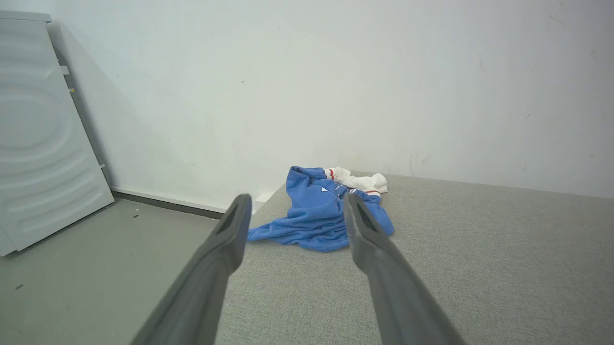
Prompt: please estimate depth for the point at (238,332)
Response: 244 millimetres, roughly.

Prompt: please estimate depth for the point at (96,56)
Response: 975 millimetres, roughly.

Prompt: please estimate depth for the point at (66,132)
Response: 1058 millimetres, roughly.

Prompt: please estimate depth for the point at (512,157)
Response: 576 millimetres, roughly.

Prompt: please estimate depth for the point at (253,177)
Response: 926 millimetres, roughly.

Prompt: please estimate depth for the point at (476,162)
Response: 612 millimetres, roughly.

